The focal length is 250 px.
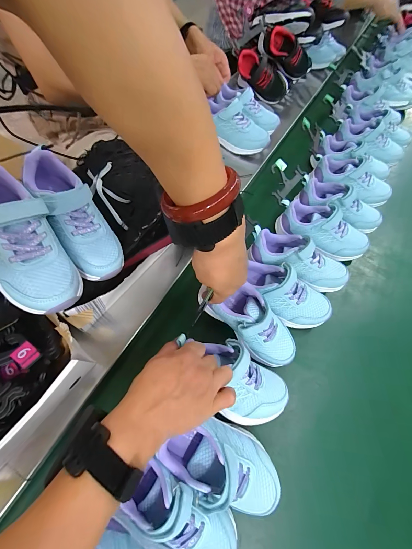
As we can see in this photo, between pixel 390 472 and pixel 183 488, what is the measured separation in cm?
32.0

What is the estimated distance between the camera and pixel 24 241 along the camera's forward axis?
0.854 ft

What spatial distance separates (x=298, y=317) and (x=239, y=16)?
42.86 inches

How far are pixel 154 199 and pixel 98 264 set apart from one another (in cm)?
12.4

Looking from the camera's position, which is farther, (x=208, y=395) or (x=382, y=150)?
(x=382, y=150)

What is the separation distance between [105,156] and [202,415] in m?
0.364

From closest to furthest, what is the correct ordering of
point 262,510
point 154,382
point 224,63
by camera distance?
point 154,382, point 262,510, point 224,63

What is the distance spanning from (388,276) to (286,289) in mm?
253

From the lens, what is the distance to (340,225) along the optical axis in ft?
1.555

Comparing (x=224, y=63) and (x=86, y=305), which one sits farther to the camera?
(x=224, y=63)

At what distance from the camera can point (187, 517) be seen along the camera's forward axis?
26.0 cm

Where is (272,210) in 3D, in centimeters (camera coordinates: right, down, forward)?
(14.1, -13.8, 53.2)

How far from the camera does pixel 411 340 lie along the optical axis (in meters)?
0.458

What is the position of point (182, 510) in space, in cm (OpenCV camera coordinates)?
(-2.3, 23.6, 24.9)

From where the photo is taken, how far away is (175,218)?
0.205 meters

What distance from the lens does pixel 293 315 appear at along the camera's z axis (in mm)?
409

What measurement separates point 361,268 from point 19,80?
0.864 m

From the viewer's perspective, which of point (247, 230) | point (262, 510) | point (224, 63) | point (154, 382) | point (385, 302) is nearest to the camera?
point (154, 382)

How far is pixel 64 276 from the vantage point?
0.899ft

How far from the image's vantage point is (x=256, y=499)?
0.291 metres

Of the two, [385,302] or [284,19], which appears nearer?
[385,302]

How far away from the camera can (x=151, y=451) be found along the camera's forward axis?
218 millimetres

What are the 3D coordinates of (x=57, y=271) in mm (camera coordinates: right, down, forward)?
(-162, -3, 272)
